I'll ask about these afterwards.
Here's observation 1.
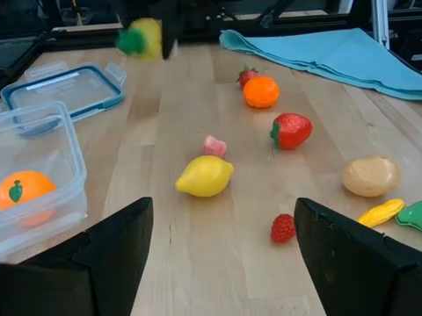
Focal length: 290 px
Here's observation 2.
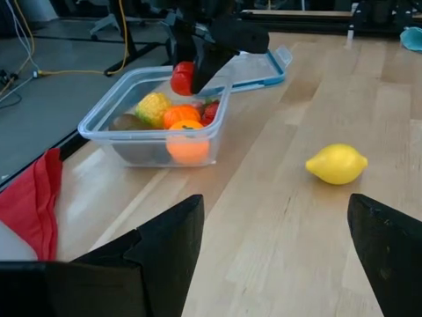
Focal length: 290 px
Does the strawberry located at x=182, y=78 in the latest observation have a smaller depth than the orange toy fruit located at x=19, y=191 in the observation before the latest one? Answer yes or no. No.
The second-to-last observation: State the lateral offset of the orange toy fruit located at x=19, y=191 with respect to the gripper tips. Left by 17.8 centimeters.
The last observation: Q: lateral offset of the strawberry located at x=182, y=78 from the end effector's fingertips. Left by 9.4 centimeters.
